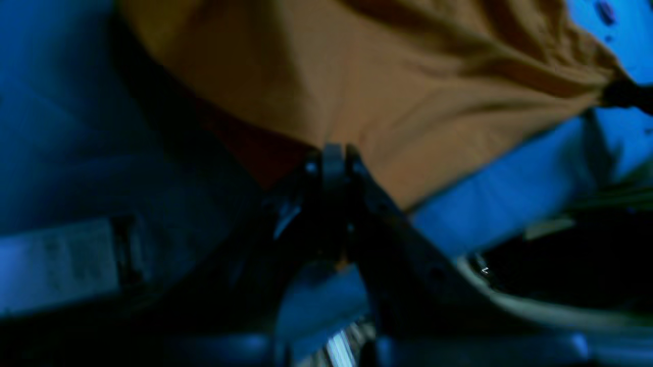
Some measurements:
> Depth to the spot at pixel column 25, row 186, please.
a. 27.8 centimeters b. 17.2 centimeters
b
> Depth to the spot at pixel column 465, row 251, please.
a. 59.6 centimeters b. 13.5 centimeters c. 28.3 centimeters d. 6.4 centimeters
c
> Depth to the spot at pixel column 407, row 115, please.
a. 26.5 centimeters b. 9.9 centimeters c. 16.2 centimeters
a
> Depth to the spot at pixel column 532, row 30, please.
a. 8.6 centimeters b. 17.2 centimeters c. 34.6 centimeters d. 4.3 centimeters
c
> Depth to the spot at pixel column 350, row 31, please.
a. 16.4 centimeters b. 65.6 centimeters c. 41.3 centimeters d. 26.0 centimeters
d
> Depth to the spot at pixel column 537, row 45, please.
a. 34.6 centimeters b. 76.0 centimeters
a
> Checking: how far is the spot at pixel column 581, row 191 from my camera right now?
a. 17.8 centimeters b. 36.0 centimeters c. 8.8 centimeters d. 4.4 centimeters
b
